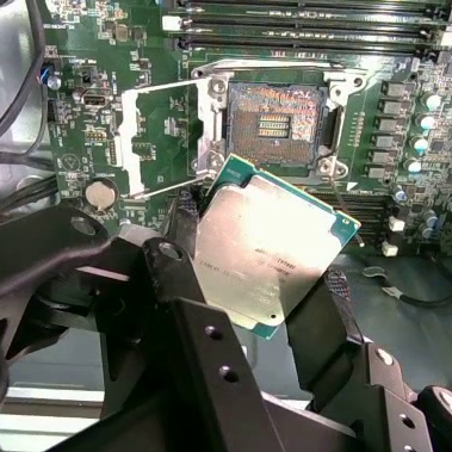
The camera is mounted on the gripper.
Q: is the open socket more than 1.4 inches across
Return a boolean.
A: true
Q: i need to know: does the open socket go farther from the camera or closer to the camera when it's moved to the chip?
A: closer
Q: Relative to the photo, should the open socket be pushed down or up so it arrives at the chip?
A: down
